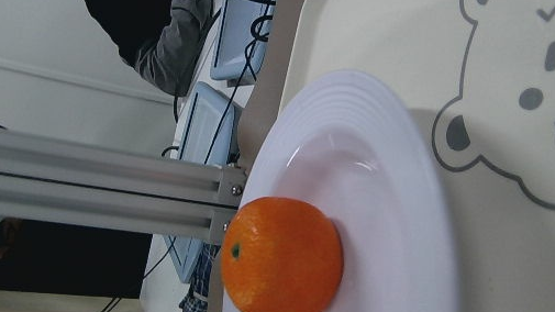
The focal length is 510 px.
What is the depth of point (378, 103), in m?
0.24
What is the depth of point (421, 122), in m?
0.26
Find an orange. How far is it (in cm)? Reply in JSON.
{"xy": [280, 247], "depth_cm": 25.8}
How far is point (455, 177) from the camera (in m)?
0.23
